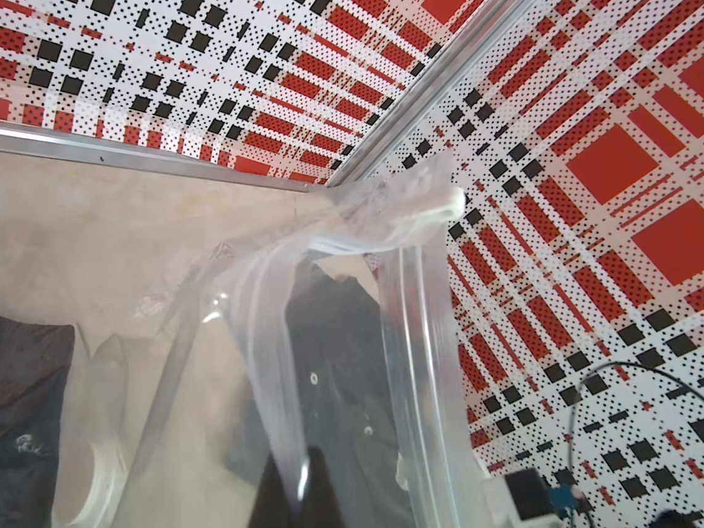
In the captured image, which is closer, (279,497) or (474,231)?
(279,497)

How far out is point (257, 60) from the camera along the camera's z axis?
504 millimetres

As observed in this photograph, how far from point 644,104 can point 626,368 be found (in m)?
0.303

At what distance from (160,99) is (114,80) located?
60mm

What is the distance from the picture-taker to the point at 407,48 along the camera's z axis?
61.6cm

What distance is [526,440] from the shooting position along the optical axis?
2.121 feet

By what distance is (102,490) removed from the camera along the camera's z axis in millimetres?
279

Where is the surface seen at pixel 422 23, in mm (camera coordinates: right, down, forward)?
(96, -318, 589)

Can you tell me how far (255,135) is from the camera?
605mm

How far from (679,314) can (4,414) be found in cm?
66.5

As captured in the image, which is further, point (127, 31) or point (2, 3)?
point (127, 31)

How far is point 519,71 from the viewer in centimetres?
62.9

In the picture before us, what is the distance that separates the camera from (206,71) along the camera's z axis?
1.578 feet

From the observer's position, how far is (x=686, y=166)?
1.758ft

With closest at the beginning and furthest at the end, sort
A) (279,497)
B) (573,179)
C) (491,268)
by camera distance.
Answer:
1. (279,497)
2. (573,179)
3. (491,268)

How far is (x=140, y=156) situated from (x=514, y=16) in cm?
55.4

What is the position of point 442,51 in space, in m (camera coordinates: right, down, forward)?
(0.135, -0.309, 0.655)

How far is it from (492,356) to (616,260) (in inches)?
7.98

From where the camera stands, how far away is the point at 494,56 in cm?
64.6

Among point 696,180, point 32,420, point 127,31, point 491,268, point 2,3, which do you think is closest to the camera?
point 32,420

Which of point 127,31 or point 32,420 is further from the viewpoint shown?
point 127,31

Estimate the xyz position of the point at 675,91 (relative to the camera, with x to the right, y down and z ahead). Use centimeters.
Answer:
(37.1, -19.2, 53.7)

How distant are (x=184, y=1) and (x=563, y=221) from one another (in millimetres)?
538
